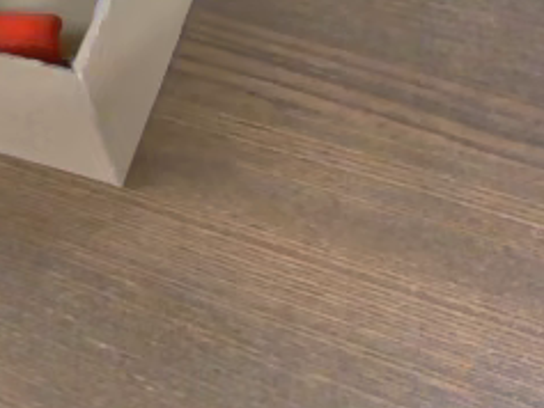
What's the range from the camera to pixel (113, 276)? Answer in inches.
It's 12.5 in away.
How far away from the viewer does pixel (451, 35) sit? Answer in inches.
Approximately 14.4 in.
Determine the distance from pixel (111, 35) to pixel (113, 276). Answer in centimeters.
About 11.1 cm.
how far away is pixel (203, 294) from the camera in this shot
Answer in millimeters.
Around 316 mm.
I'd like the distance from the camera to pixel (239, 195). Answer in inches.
About 13.1 in from the camera.
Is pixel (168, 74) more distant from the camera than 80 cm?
nope
